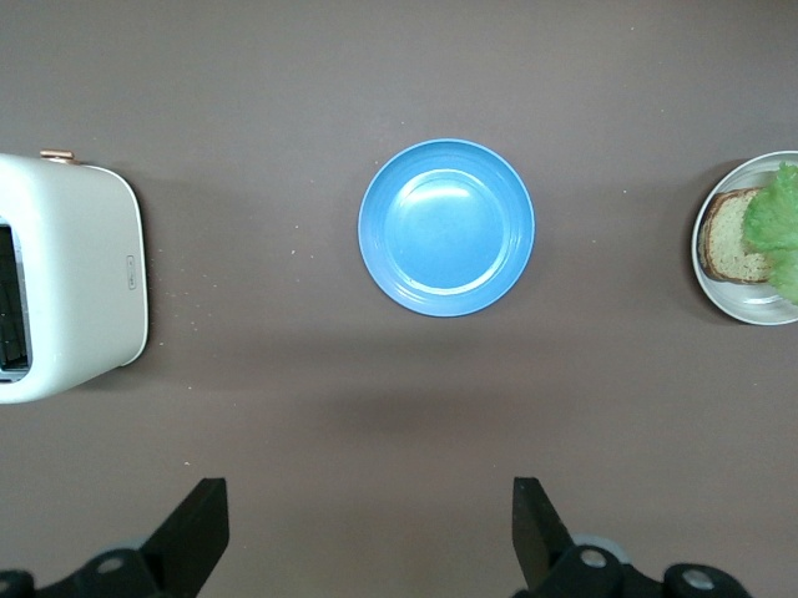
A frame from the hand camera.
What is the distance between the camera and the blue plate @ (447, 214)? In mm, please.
561 mm, roughly.
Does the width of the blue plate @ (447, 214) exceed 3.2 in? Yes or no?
Yes.
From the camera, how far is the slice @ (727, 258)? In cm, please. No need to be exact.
Roughly 56 cm.
